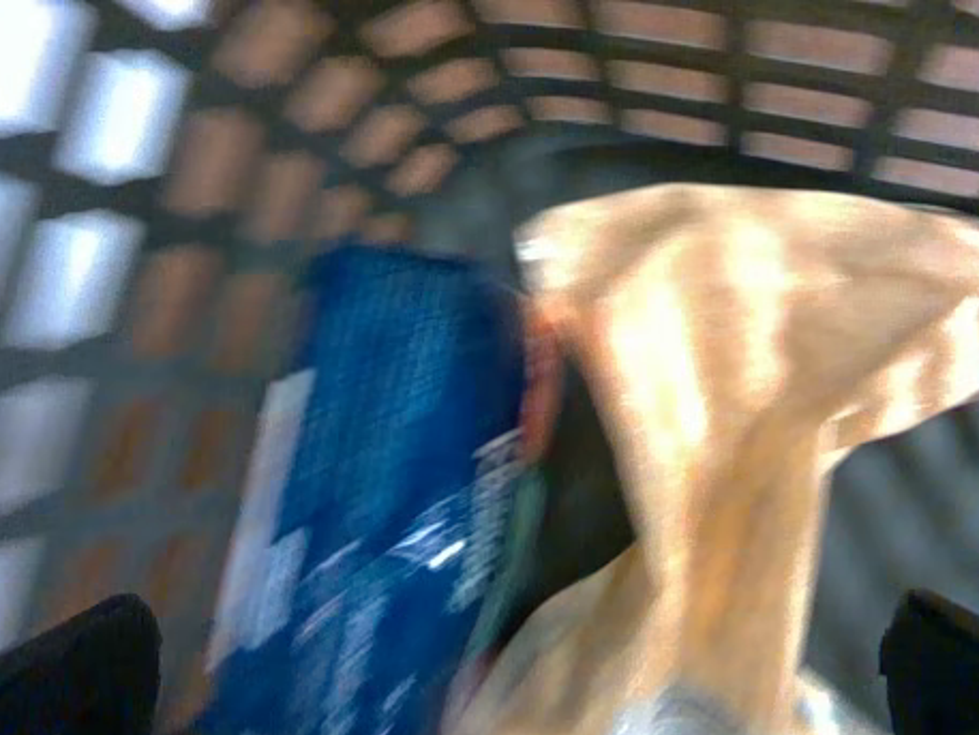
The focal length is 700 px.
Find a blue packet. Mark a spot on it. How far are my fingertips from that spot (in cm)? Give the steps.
Where the fingertips would meet: pixel (540, 634), depth ≈ 9.5 cm
Blue packet: pixel (399, 489), depth ≈ 16.8 cm
Forward = object depth - fingertip depth = 16.8 - 9.5 = 7.3 cm
Right of the fingertips ≈ -3.5 cm
Down from the fingertips ≈ -0.9 cm
Straight-line distance = √(forward² + right² + down²) = √(7.3² + (-3.5)² + (-0.9)²) = 8.1 cm
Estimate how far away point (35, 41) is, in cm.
12.5
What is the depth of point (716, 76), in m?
0.164
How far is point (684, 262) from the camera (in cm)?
19.0
